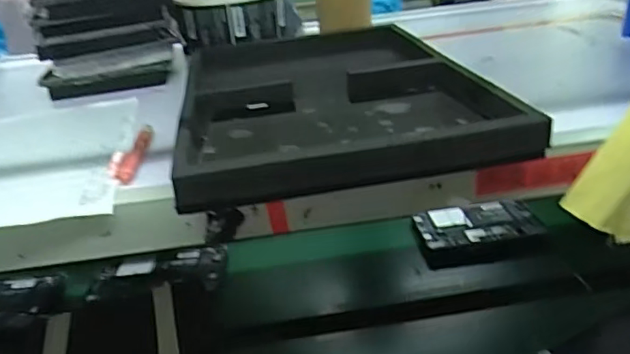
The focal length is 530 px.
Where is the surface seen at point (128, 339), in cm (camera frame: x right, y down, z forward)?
(-36.1, 31.5, 103.6)

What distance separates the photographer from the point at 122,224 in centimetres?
44.6

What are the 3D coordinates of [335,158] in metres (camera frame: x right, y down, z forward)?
(0.016, -0.014, 0.412)

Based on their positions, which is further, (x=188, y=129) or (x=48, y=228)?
(x=188, y=129)

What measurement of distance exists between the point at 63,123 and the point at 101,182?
0.21m

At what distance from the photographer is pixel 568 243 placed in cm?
108.1

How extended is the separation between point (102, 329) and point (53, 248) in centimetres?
67.1

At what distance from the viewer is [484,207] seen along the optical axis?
124.9 cm

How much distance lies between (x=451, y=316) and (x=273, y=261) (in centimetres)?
43.7

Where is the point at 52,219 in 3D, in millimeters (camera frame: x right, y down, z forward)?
(-209, 34, 425)

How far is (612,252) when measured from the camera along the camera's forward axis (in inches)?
39.60

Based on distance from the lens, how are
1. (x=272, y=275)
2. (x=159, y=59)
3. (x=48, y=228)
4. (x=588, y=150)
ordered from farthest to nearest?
(x=272, y=275) → (x=159, y=59) → (x=588, y=150) → (x=48, y=228)

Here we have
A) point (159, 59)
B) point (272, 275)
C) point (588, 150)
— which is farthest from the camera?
point (272, 275)

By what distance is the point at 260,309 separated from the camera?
1278 mm

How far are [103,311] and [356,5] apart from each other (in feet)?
2.49

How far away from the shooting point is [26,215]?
0.43 metres

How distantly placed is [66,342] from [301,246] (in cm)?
62.1

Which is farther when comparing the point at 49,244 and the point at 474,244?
the point at 474,244

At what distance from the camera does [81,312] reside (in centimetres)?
105.9

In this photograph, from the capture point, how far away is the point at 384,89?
0.62 m

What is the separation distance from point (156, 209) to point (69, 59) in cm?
39.4

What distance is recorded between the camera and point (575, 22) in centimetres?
101.2
